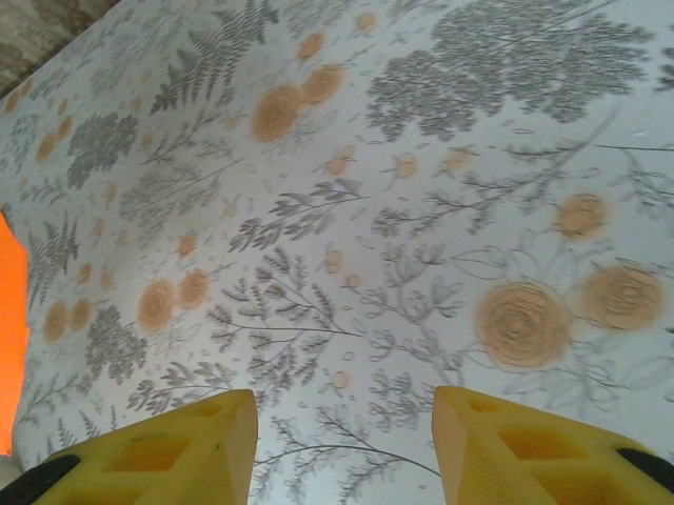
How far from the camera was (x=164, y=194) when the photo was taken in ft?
1.14

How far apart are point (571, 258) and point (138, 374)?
29.9cm

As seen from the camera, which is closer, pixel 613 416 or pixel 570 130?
pixel 613 416

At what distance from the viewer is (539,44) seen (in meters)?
0.21

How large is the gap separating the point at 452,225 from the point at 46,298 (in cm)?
40.5

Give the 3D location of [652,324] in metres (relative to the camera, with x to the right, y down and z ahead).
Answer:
(0.124, 0.029, 0.161)

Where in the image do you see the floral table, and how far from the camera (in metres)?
(421,158), 0.232 metres

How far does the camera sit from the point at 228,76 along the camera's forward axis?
1.126 feet

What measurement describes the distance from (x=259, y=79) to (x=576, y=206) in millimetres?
246

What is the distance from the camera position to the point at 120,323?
336 millimetres

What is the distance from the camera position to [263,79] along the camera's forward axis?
0.32 meters

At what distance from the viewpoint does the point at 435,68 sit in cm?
24.2

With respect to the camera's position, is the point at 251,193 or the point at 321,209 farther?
the point at 251,193

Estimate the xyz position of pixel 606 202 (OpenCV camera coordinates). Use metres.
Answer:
(0.118, -0.022, 0.180)

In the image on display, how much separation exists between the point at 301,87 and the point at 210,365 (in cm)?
20.4

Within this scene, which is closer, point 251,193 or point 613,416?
point 613,416

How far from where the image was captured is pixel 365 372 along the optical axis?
21.7 cm

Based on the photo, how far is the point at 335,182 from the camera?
0.848 ft
